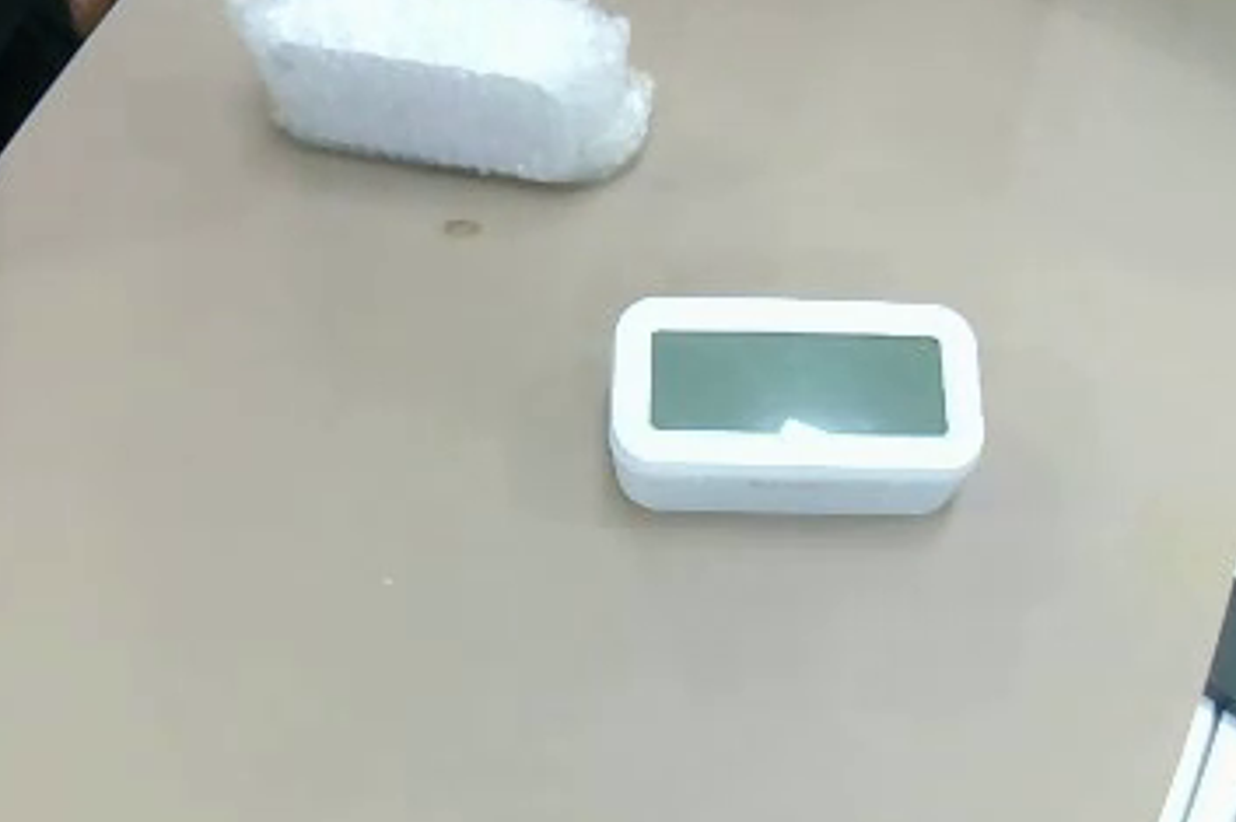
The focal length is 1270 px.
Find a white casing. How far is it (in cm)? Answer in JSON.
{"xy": [800, 473], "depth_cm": 44.0}
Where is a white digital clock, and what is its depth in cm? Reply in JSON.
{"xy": [754, 404], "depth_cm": 44.6}
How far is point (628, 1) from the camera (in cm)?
57.1
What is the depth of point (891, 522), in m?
0.472
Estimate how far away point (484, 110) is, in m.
0.497
